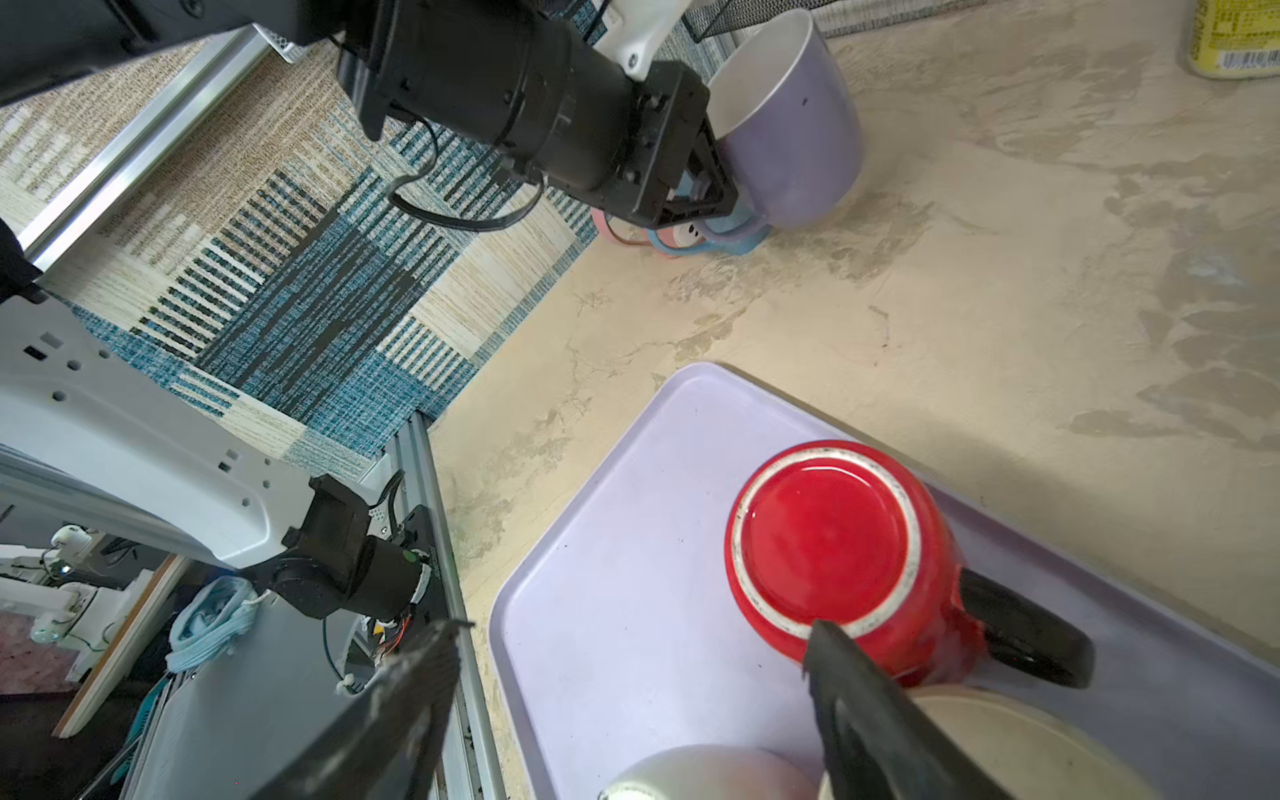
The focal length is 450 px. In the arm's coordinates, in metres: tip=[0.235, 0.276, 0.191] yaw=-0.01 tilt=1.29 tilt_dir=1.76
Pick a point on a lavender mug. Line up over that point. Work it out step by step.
Lavender mug: pixel (789, 132)
Spot straight below the gripper: (847, 753)
Gap right in the image ~ 0.085 m, ignoring height (the point only appears left of the landing spot because of the viewpoint)
Gap up in the image ~ 0.246 m
Image right, in the arm's axes = (cos(yaw), sin(yaw)) = (cos(-0.01), sin(-0.01)) = (1.000, -0.010)
Image up, in the arm's axes = (-sin(yaw), cos(yaw)) = (0.010, 1.000)
Move = gap right * image right + gap up * image up = 0.085 * (1.000, -0.010) + 0.246 * (0.010, 1.000) = (0.087, 0.245) m
Target = tip + move = (0.235, 0.276) + (0.087, 0.245) = (0.322, 0.521) m
Distance to move = sqrt(0.087**2 + 0.245**2) = 0.260 m
Lined up to begin with (within 0.02 m)? 0.260 >= 0.02, so no
